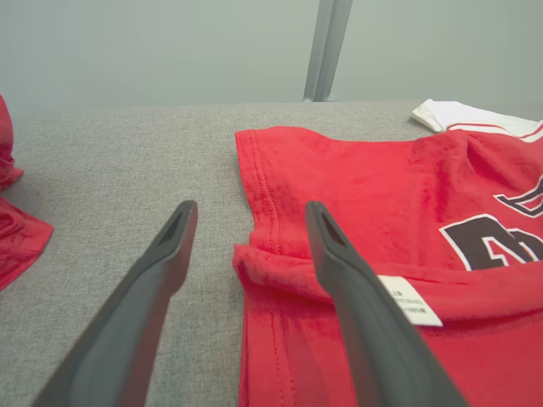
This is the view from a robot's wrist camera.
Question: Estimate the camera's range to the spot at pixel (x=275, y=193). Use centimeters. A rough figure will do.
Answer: It's about 19 centimeters away.

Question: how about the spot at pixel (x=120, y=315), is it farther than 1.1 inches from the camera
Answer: yes

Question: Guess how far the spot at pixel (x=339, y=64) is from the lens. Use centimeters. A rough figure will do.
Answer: The camera is 65 centimeters from the spot at pixel (x=339, y=64).

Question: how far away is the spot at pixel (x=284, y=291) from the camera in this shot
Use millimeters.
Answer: 148 millimeters.

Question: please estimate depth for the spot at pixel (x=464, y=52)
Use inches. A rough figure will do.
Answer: Somewhere near 28 inches.

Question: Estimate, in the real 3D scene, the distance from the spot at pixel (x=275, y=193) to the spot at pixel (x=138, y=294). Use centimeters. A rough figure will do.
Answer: I'd say 13 centimeters.

